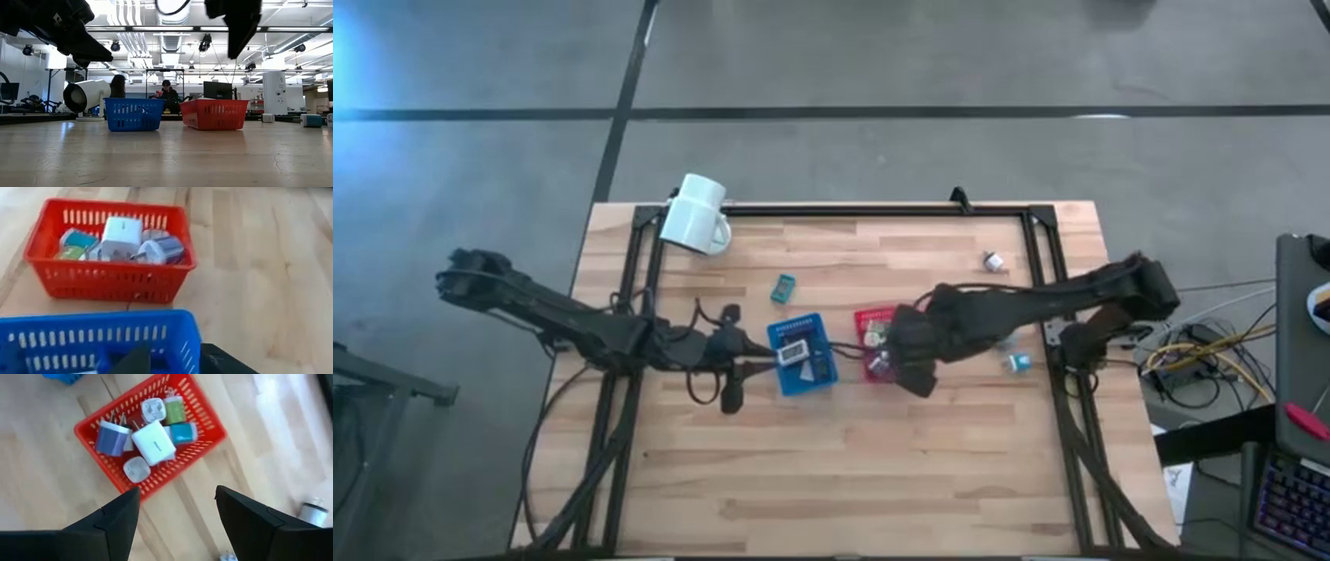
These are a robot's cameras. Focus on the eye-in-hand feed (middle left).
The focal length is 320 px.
What's the depth to the point at column 187, row 229 in cm? Roughly is fine. Return JSON.
Answer: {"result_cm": 34}
What's the z-distance of the point at column 311, row 190 from the camera in cm? Roughly is fine. Return JSON.
Answer: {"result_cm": 60}
For this image, determine the depth of the point at column 57, row 306. (in cm) Roughly is fine. Return JSON.
Answer: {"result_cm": 31}
I'm trying to tell which is farther from the camera, the point at column 61, row 260 or the point at column 91, row 234. Return JSON.
Answer: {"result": "point at column 91, row 234"}
Please report the distance between the lens and the point at column 43, row 244. (in cm) Roughly is fine. Return JSON.
Answer: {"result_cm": 32}
How far does the point at column 173, row 216 lie from the point of view of this shot in cm? Roughly is fine. Return JSON.
Answer: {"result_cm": 37}
